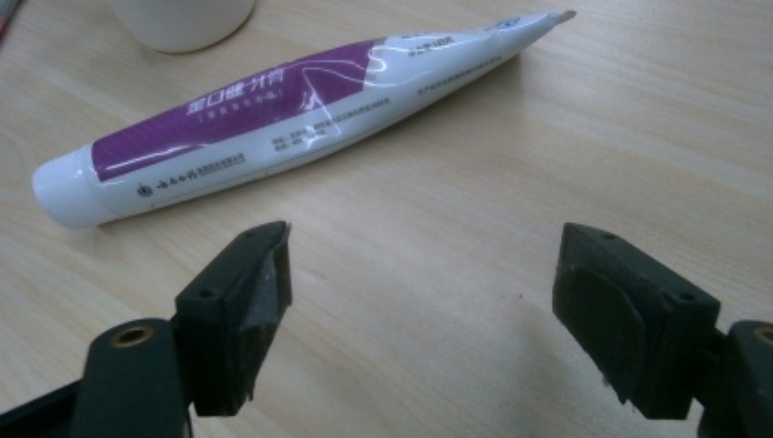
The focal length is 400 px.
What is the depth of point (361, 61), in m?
0.14
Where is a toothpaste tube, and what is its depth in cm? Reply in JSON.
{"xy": [272, 110], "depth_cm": 14.4}
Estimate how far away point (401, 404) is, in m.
0.11
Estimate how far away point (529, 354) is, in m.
0.12
